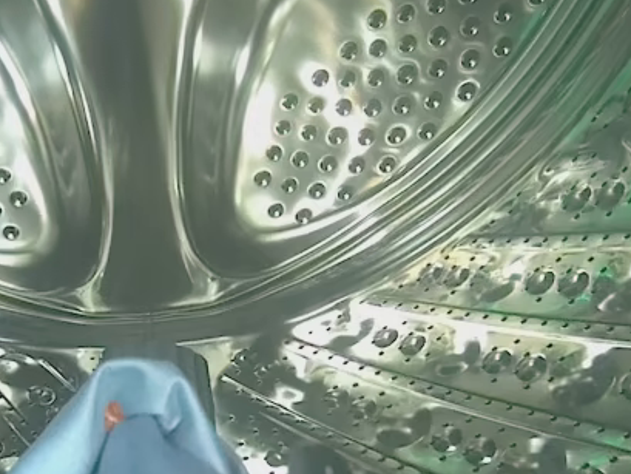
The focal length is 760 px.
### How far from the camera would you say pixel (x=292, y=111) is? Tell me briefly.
Roughly 402 mm.

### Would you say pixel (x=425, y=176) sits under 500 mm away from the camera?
Yes.

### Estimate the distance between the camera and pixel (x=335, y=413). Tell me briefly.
About 385 mm.

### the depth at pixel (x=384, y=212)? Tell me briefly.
Approximately 436 mm.

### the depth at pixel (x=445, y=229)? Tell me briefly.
Estimated at 430 mm.

